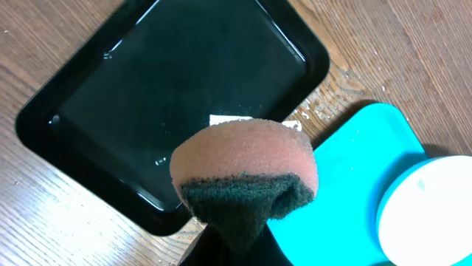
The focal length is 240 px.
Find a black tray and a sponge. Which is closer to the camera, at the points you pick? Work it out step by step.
Black tray: pixel (184, 60), depth ≈ 26.2 cm
Sponge: pixel (245, 176), depth ≈ 7.0 cm
Comparison: 7.0 < 26.2
Closer: sponge
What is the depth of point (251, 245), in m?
0.063
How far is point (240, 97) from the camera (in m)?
0.281
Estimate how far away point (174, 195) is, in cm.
28.9
